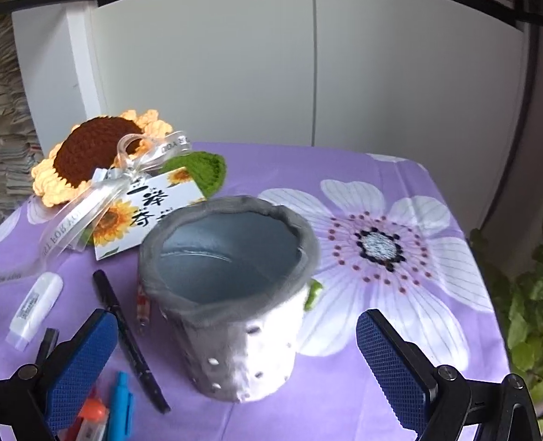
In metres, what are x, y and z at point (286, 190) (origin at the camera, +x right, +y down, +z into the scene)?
(0.017, -0.034, 0.328)

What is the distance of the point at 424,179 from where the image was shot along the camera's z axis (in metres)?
0.359

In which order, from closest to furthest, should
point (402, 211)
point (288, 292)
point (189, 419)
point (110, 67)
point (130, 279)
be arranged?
point (288, 292)
point (189, 419)
point (130, 279)
point (402, 211)
point (110, 67)

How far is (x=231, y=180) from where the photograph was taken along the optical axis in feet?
1.126

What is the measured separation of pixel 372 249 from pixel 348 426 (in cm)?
15.8

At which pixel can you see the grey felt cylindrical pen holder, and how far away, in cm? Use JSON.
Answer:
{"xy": [234, 301], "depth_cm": 9.2}

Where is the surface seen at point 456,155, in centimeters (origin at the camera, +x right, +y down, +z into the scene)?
(45.9, -15.9, 59.1)

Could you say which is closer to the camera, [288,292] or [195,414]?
[288,292]

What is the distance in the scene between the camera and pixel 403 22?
436mm

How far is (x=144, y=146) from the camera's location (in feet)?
1.026

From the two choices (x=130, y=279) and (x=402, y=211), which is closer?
(x=130, y=279)

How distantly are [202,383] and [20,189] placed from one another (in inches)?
50.48

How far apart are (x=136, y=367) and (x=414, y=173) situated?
39.7cm

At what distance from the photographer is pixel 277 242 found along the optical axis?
0.121 meters

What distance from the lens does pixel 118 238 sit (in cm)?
21.8

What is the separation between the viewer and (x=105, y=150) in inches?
11.51

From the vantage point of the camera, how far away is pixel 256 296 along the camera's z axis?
0.093 m

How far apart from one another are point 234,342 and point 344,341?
0.113m
